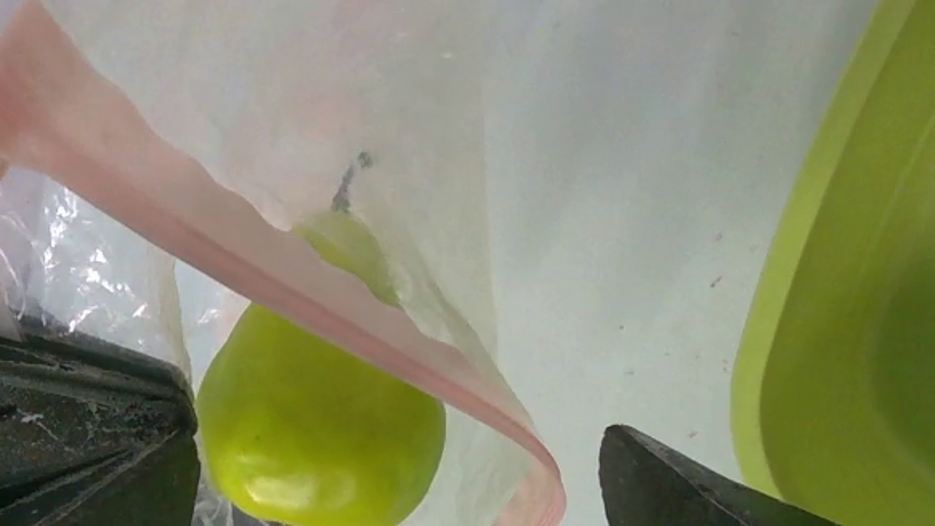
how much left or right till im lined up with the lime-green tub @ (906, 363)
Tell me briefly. Roughly 175 mm to the right.
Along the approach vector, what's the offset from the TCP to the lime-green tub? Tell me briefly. About 68 mm along the axis.
